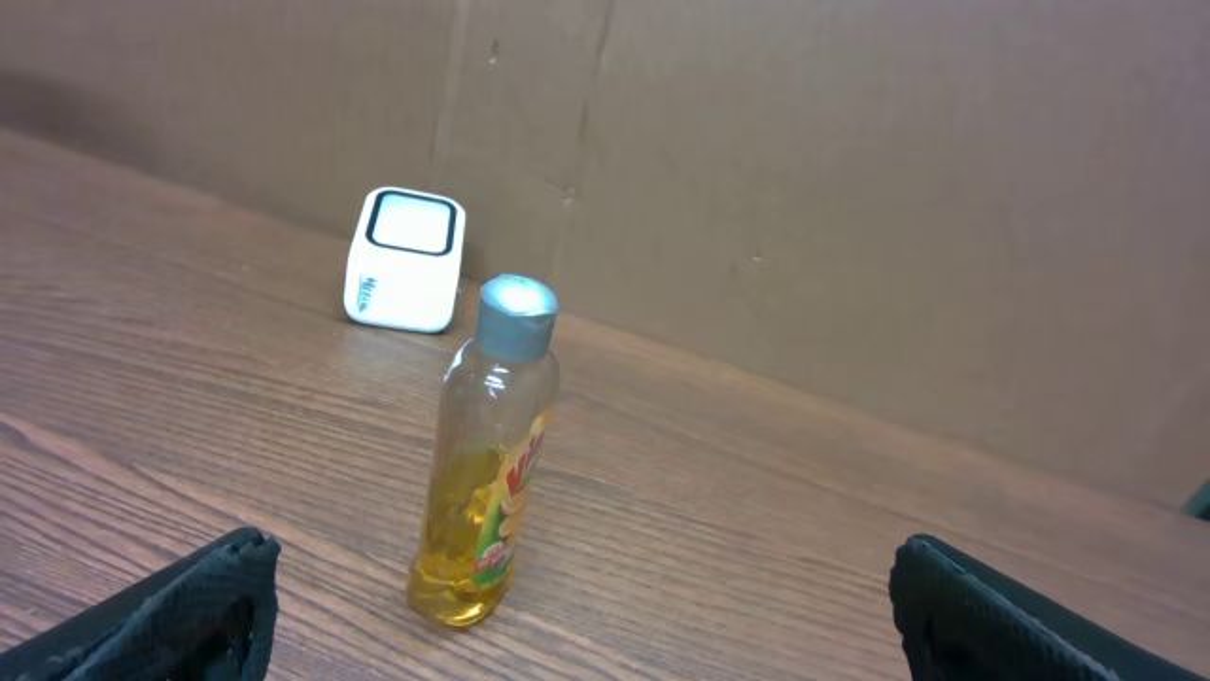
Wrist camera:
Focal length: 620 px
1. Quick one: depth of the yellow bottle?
24.0 cm
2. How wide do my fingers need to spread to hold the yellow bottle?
4.1 cm
